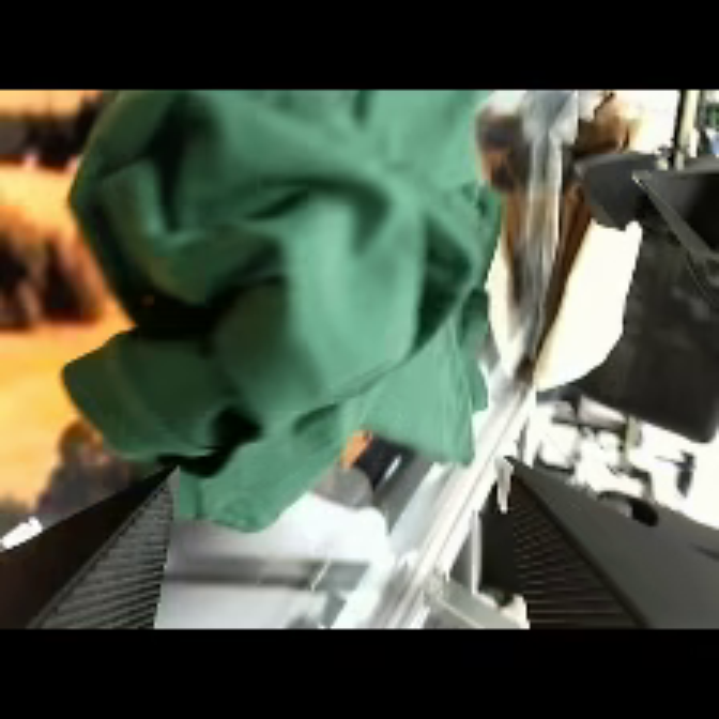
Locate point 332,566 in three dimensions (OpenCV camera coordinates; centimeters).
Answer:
(-0.2, 12.3, 48.5)

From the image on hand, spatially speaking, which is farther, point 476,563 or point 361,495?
point 476,563

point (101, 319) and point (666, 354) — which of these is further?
point (666, 354)

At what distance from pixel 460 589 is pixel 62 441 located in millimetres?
465

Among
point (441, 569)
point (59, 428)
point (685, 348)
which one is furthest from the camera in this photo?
point (685, 348)

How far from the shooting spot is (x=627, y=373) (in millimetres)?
1638

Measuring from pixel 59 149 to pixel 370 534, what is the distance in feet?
1.224

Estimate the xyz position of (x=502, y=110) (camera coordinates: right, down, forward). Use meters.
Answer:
(0.136, -0.212, 0.625)

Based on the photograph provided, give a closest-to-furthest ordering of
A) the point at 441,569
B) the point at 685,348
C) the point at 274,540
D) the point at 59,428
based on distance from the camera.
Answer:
the point at 59,428 → the point at 274,540 → the point at 441,569 → the point at 685,348

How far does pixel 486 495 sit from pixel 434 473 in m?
0.119

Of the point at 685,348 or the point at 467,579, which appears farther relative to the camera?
the point at 685,348

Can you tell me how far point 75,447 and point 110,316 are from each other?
46 mm

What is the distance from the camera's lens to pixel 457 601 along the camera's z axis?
0.631 m

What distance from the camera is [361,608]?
54.6cm

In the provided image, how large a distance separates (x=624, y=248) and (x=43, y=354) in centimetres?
76.3

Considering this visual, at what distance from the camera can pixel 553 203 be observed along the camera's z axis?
814 mm

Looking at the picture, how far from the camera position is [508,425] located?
84.0 centimetres

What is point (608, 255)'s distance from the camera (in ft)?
2.811

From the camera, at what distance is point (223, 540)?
1.183ft

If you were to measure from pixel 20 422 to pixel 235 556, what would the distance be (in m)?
0.161

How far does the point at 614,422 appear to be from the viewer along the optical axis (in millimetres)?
2899

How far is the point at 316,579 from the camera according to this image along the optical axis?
0.468 meters

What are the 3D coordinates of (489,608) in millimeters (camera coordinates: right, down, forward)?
(126, 193, 628)
